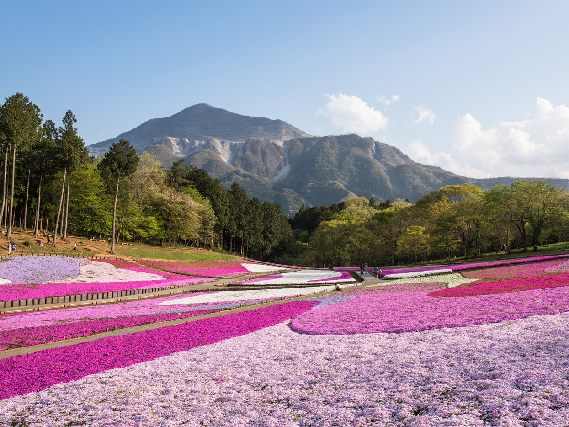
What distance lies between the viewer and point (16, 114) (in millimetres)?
34900

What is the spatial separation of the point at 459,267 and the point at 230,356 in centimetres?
3615

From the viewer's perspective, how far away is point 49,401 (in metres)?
7.42

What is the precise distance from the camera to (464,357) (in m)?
8.17

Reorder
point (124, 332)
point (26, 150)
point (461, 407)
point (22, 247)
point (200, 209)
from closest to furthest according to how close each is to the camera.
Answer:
point (461, 407)
point (124, 332)
point (22, 247)
point (26, 150)
point (200, 209)

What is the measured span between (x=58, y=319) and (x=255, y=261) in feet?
197

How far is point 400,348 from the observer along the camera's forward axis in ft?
31.7

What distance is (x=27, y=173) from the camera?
52.9 metres

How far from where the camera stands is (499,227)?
55148 mm

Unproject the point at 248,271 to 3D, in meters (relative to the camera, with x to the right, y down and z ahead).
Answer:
(-5.77, 9.36, 53.44)

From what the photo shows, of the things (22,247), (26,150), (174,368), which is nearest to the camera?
(174,368)

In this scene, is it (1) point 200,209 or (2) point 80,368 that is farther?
(1) point 200,209

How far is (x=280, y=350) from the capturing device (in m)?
10.6

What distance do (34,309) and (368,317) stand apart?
1938cm

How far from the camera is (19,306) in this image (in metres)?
20.6

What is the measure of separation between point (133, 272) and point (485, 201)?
5046 centimetres

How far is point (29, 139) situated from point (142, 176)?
94.6 feet

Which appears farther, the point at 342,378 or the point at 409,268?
the point at 409,268

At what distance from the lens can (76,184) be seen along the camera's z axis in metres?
58.0

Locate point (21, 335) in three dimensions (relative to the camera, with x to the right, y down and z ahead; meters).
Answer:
(-10.20, 4.73, 12.99)

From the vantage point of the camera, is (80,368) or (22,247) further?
(22,247)

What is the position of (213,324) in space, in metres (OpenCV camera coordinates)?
(-3.24, 5.05, 15.19)

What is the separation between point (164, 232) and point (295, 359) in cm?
6180
